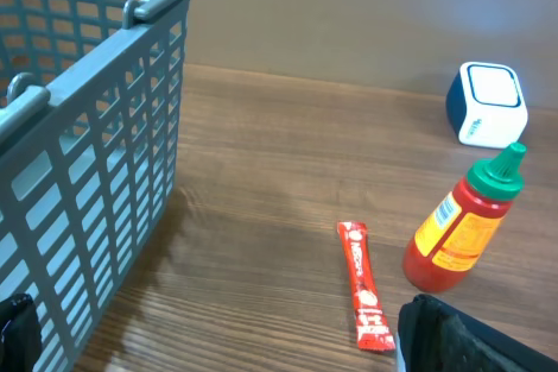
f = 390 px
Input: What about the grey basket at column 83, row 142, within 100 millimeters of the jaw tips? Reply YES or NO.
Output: NO.
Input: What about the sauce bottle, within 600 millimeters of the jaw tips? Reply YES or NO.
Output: YES.
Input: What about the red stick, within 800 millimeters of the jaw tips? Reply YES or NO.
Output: YES.
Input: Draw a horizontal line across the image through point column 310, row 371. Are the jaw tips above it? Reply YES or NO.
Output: YES.
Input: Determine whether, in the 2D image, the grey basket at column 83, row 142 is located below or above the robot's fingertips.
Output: Above.
